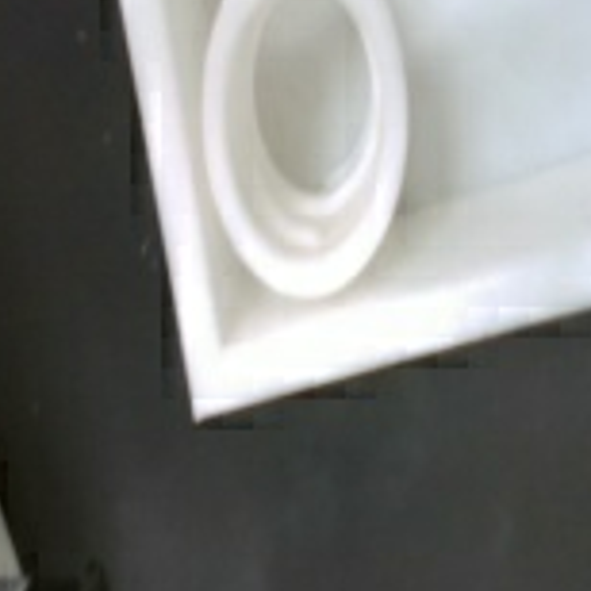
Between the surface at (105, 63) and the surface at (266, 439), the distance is 57 mm.
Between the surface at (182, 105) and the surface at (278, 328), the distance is 26 mm.
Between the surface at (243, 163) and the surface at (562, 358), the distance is 74 mm.
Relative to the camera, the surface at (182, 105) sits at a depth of 95 mm.
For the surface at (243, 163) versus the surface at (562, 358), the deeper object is the surface at (562, 358).
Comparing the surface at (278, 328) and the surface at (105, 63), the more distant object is the surface at (105, 63).
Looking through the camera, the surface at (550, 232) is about 99 mm away.
